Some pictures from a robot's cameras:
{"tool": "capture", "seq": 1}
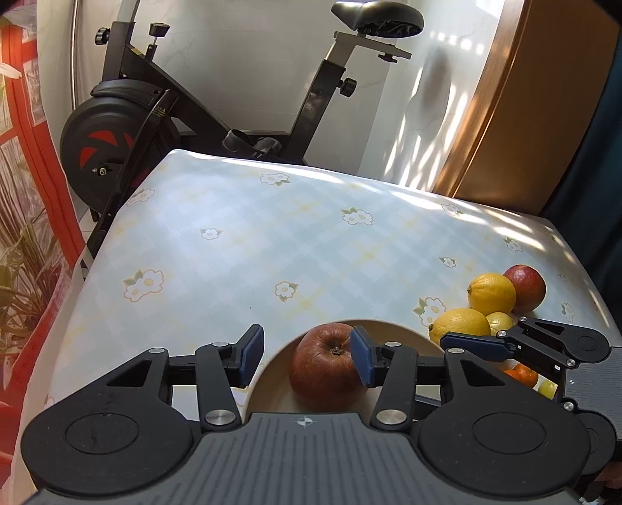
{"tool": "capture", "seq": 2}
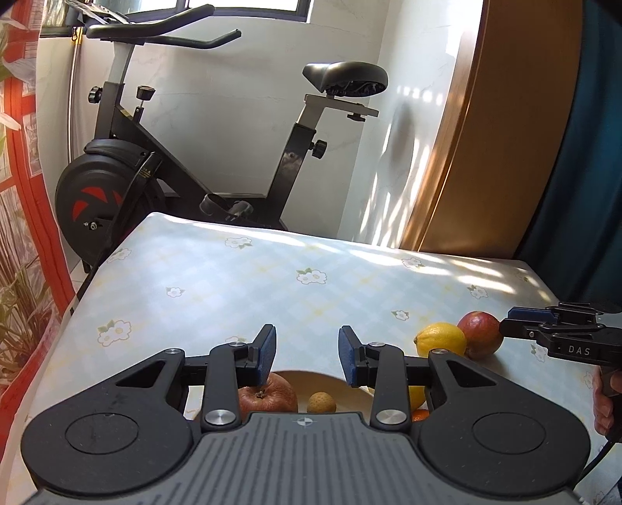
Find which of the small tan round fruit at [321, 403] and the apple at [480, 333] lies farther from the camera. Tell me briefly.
Farther: the apple
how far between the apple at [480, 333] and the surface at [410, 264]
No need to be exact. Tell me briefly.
About 8 inches, straight-line.
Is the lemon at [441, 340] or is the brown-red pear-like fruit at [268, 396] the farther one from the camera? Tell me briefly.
the lemon
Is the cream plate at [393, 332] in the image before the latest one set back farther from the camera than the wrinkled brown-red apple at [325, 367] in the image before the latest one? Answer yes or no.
yes
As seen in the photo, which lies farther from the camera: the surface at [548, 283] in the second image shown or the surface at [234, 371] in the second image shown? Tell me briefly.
I think the surface at [548, 283] in the second image shown.
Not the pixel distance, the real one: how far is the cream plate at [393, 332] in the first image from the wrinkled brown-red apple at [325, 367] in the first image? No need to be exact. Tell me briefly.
approx 4 inches
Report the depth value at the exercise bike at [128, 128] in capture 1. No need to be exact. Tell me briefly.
It's 26 inches away.
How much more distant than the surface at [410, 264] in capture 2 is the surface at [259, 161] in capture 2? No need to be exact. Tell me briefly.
Depth difference is 21 inches.
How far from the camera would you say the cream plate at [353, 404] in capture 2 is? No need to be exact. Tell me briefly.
I'd estimate 10 inches.
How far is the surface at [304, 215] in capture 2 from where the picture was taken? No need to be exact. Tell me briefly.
48 inches from the camera.
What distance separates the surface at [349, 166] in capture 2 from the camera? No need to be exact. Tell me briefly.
The surface at [349, 166] in capture 2 sits about 43 inches away.
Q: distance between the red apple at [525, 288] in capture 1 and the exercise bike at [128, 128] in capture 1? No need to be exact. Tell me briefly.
38 inches or so.
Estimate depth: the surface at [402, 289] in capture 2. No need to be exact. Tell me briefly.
It's roughly 17 inches from the lens.
